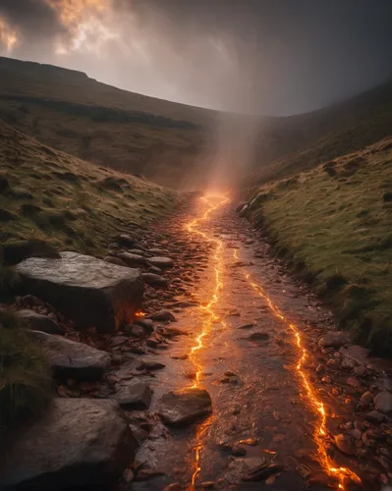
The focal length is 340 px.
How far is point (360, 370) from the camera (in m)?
6.95
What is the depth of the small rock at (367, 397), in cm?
617.2
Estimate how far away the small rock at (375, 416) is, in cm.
568.0
